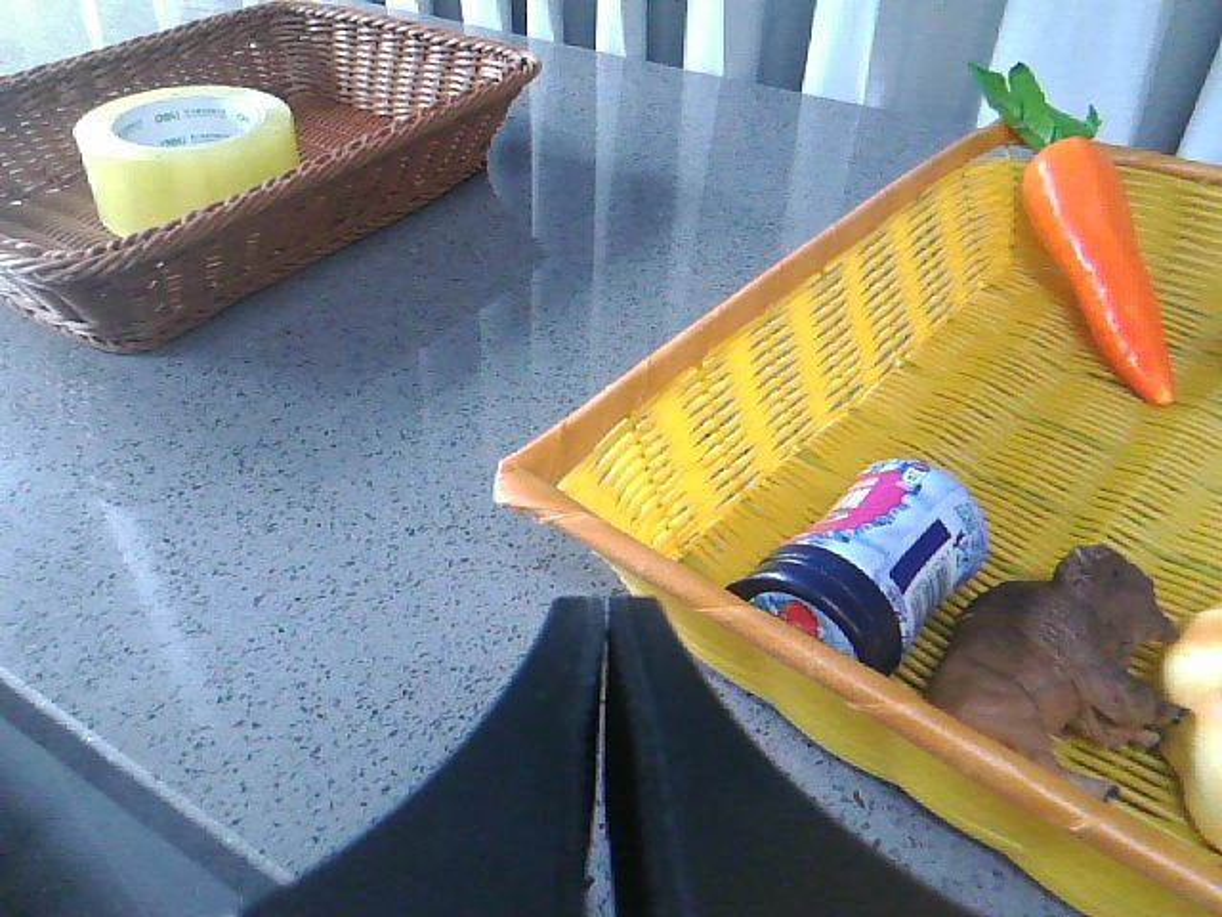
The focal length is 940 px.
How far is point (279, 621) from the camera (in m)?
0.329
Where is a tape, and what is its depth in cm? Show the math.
Location: (172, 151)
Opposite edges: (88, 178), (289, 110)
Size in pixels = √((289 - 88)² + (178 - 110)²) = 212 px
True size ≈ 11.1 cm
Depth = focal length × true size / size in pixels = 940 × 11.1 / 212 = 49.2 cm
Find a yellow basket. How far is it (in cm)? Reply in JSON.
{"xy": [919, 333], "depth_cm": 44.7}
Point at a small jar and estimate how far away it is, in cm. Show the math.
Location: (860, 581)
Opposite edges: (824, 518), (933, 610)
Size in pixels = √((933 - 824)² + (610 - 518)²) = 143 px
True size ≈ 4.1 cm
Depth = focal length × true size / size in pixels = 940 × 4.1 / 143 = 27.0 cm
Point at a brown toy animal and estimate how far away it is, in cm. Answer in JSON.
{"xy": [1033, 669], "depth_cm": 26.9}
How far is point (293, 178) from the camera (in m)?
0.460
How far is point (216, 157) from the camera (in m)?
0.500
